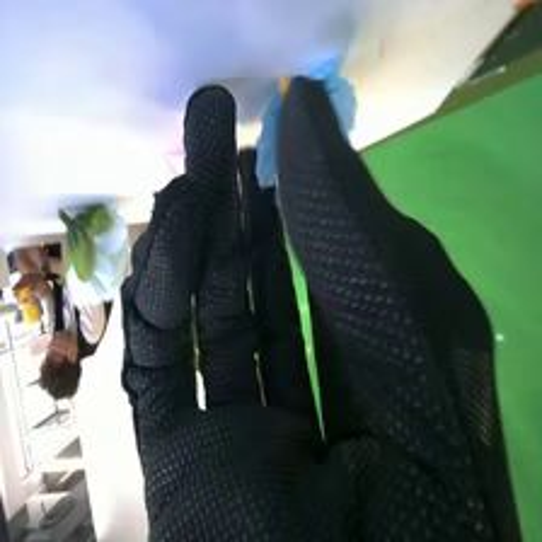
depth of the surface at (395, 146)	44.4 in
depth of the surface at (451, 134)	41.2 in
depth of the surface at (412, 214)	44.5 in
